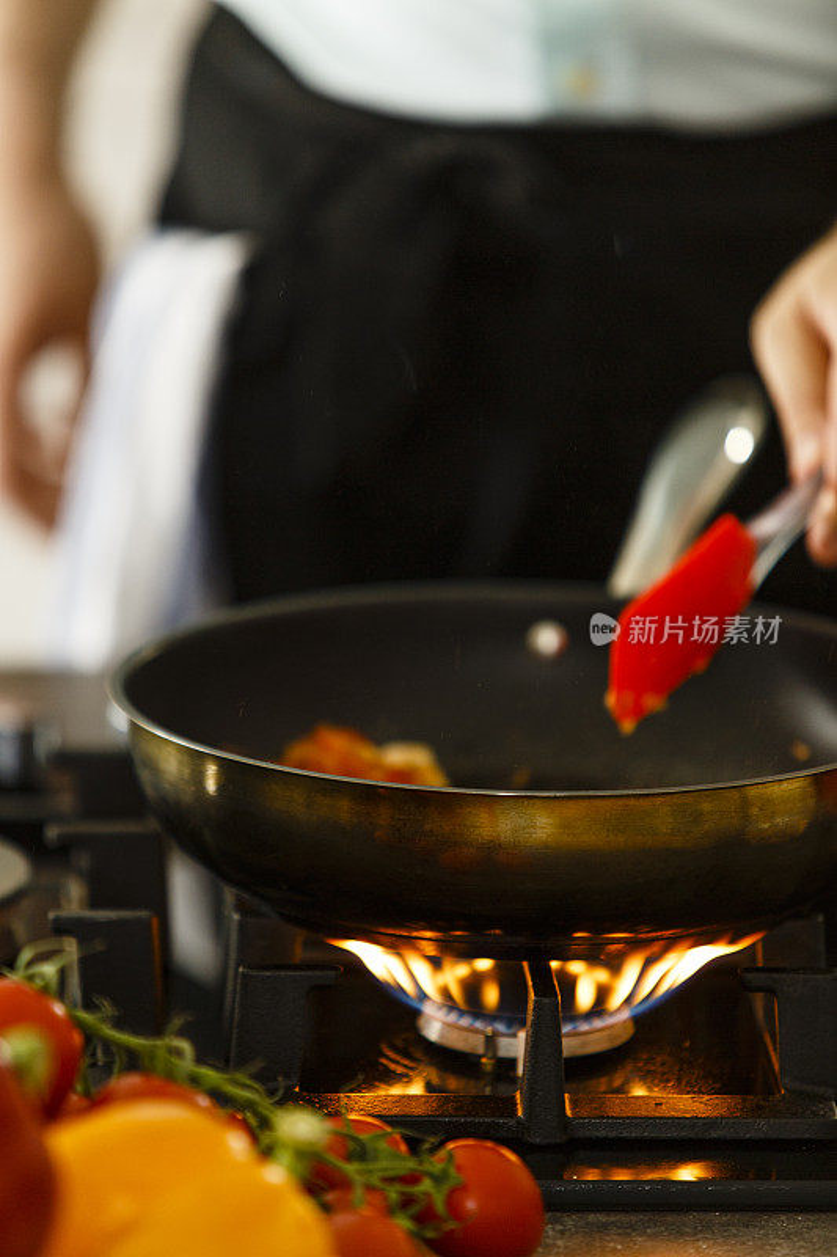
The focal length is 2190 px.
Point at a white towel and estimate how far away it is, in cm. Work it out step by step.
Position in the image: (143, 454)
Edge pixels: (102, 668), (187, 231)
Apparent size = √((187 - 102)² + (668 - 231)²) = 445 px
Real size ≈ 37.0 cm
Depth = focal length × real size / apparent size = 2190 × 37.0 / 445 = 182.1 cm
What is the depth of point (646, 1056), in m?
1.214
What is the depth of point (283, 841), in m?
1.135
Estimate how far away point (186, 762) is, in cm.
115.5
